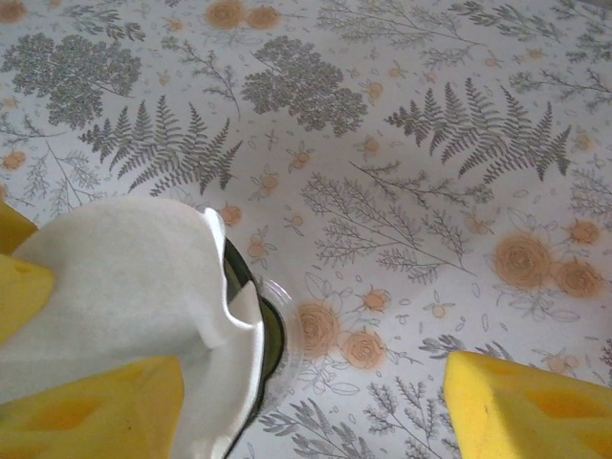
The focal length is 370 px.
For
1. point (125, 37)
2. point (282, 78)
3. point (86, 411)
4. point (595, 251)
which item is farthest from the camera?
point (125, 37)

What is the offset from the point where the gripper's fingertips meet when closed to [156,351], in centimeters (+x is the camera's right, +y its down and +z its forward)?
(-6.3, 1.4, 5.6)

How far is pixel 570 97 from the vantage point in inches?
12.95

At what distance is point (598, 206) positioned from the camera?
30.0 centimetres

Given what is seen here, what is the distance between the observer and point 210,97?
355 mm

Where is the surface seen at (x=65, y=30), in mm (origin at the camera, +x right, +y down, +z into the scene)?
(-259, -212, 393)

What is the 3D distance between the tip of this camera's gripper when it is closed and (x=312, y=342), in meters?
0.198

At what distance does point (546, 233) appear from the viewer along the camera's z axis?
0.296 meters

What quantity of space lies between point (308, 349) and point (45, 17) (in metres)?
0.444

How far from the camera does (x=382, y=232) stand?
1.002ft

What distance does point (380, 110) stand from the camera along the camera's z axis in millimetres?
338

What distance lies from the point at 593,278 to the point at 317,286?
0.212m

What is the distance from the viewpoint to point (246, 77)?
359mm

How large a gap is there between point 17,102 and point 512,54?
0.484m

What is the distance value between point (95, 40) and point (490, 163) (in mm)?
410

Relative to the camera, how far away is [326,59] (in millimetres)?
358

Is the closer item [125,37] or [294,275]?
[294,275]

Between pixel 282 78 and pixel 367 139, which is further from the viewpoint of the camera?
pixel 282 78

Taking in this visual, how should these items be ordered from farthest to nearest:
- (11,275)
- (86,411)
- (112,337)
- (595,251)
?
1. (595,251)
2. (112,337)
3. (11,275)
4. (86,411)

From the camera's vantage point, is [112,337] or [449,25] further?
[449,25]

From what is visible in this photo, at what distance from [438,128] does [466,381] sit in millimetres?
287

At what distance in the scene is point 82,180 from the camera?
339 mm

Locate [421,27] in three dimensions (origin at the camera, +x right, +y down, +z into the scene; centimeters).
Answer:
(11.0, -19.7, 36.2)

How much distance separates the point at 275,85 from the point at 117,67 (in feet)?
0.545

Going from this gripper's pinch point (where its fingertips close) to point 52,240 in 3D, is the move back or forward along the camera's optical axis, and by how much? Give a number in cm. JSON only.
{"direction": "forward", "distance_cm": 3.7}

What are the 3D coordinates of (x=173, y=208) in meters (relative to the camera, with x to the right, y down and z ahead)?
(-0.047, -0.007, 0.130)

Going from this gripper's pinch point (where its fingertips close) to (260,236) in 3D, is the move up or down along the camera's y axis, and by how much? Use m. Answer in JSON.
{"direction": "up", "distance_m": 0.029}
